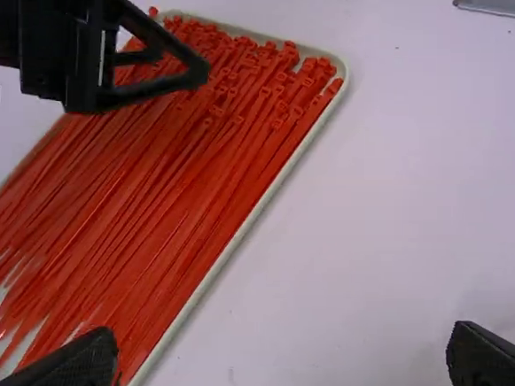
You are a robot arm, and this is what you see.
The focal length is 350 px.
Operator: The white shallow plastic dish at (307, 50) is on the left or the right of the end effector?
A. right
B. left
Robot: A.
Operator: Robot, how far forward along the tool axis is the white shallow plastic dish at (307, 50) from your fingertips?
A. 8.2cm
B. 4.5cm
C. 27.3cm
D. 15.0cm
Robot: C.
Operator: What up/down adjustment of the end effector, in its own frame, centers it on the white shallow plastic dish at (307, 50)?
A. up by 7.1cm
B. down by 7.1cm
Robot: A.
